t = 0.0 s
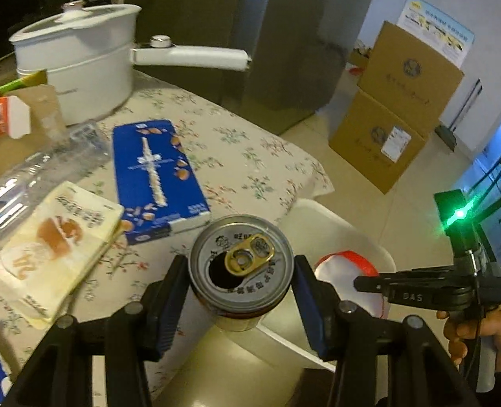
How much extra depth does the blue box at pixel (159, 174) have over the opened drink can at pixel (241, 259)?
6 in
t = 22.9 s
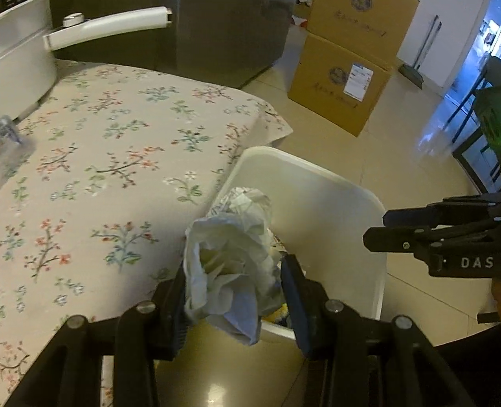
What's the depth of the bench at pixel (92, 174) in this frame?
8 in
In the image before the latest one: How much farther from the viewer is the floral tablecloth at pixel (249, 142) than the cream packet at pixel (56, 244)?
8 in
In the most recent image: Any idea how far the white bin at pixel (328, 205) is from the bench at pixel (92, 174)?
13 in
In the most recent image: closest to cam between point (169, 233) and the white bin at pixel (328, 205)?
point (169, 233)
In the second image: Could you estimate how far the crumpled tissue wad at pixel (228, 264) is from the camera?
4 in
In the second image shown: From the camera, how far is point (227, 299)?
4 in
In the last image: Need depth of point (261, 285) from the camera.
5 in
